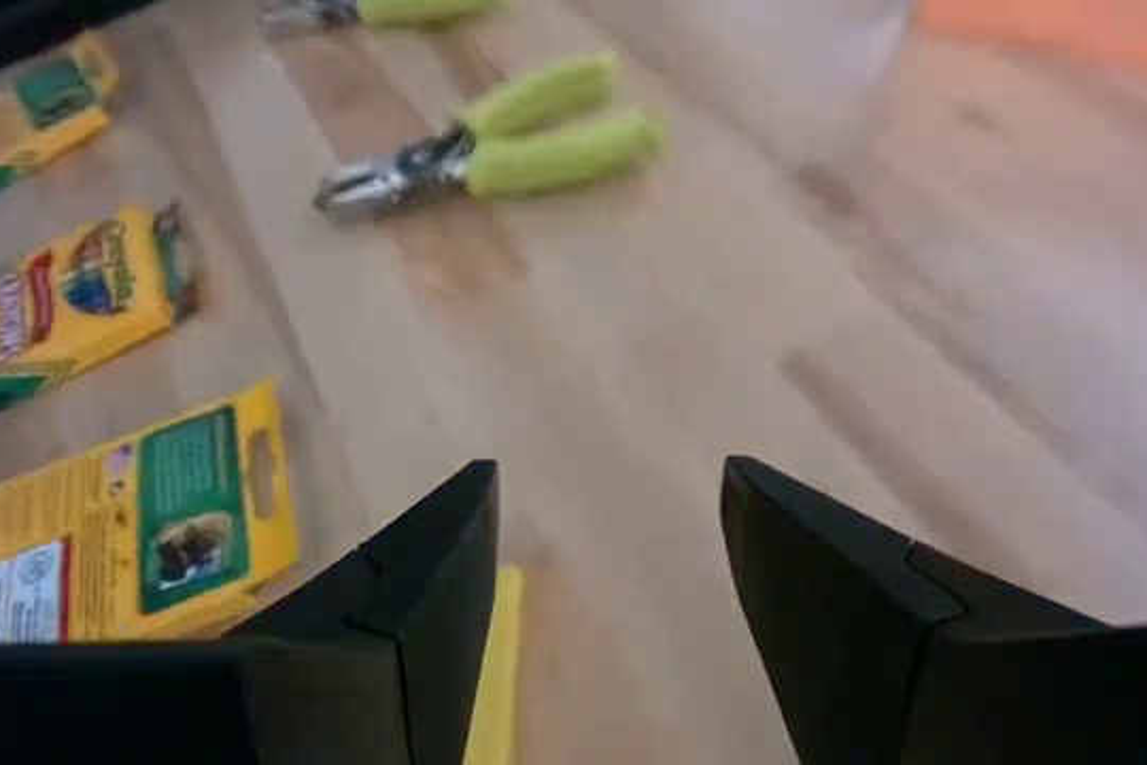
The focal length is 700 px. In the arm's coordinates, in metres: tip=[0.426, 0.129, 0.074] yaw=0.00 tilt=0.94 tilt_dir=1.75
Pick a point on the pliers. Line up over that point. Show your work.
Pliers: at (487, 160)
Where the gripper would land: (676, 618)
Gap right in the picture ≈ -0.056 m
Gap up in the picture ≈ 0.166 m
Picture right, in the arm's axes = (cos(yaw), sin(yaw)) = (cos(0.00), sin(0.00)) = (1.000, 0.000)
Picture up, in the arm's axes = (-sin(yaw), cos(yaw)) = (0.000, 1.000)
Move = gap right · picture right + gap up · picture up = -0.056 · (1.000, 0.000) + 0.166 · (0.000, 1.000) = (-0.056, 0.166) m
New position = tip + move = (0.426, 0.129) + (-0.056, 0.166) = (0.370, 0.295) m
Length of the move = √((-0.056)² + 0.166²) = 0.175 m
Lined up before moving (within 0.02 m)? 0.175 ≥ 0.02, so no
